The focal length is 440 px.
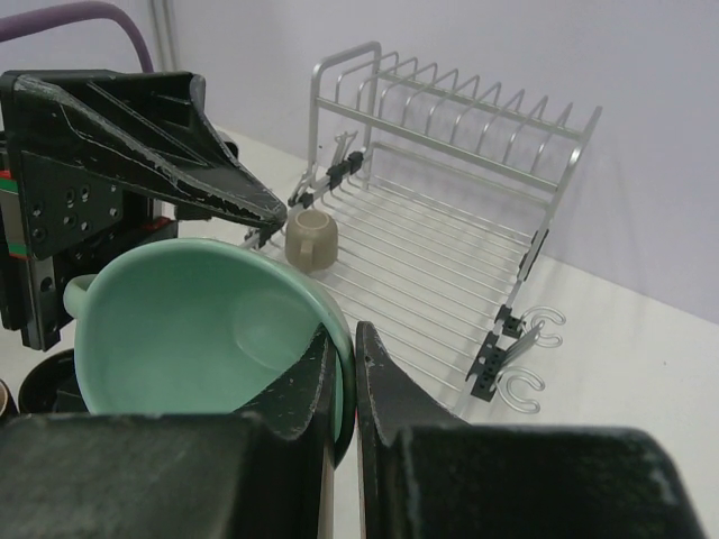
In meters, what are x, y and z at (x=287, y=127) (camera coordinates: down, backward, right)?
(-0.264, -0.794, -0.131)

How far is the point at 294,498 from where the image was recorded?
46 mm

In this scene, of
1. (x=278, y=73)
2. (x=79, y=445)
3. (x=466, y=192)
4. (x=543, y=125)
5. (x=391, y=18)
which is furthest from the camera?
(x=278, y=73)

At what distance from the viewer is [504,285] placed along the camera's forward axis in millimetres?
617

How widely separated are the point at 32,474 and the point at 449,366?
19.47 inches

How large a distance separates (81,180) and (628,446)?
0.596 feet

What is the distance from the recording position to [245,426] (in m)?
0.035

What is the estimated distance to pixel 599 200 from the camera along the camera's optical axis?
593mm

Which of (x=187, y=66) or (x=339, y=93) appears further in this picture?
(x=187, y=66)

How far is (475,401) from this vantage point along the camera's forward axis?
1.541 ft

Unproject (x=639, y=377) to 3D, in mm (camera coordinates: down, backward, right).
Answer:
(125, -518, 334)

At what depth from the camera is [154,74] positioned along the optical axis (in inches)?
6.99

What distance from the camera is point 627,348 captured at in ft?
1.810

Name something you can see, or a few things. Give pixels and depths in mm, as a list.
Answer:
- dish rack (494, 253): 668 mm
- wide mint-green cup (203, 326): 173 mm

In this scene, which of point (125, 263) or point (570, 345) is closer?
point (125, 263)

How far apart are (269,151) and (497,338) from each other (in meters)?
0.574

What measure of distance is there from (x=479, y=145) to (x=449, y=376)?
1.061 ft

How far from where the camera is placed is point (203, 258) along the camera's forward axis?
13.9 cm
